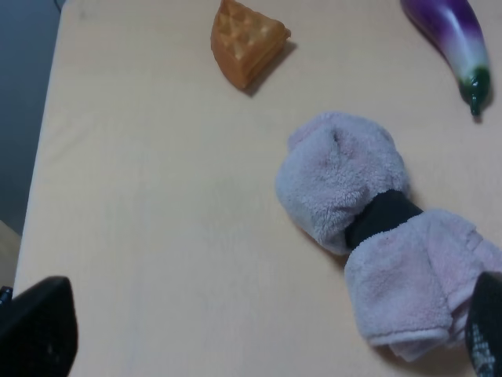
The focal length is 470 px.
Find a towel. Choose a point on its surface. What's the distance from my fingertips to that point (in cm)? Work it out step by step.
Where the fingertips would meet: at (268, 307), depth ≈ 12.4 cm
Towel: at (343, 160), depth ≈ 31.7 cm
Forward = object depth - fingertip depth = 31.7 - 12.4 = 19.3 cm
Right of the fingertips ≈ 5.5 cm
Down from the fingertips ≈ -5.1 cm
Straight-line distance = √(forward² + right² + down²) = √(19.3² + 5.5² + (-5.1)²) = 20.7 cm
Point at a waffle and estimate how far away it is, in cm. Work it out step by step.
Position in the image: (248, 38)
Edge pixels: (212, 33), (271, 60)
Span in the image = √((271 - 212)² + (60 - 33)²) = 65 px
Real span ≈ 6.5 cm
Distance = focal length × real span / span in the image = 470 × 6.5 / 65 = 47.0 cm
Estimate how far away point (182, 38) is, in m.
0.528
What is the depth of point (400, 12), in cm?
52.0
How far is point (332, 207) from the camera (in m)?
0.317
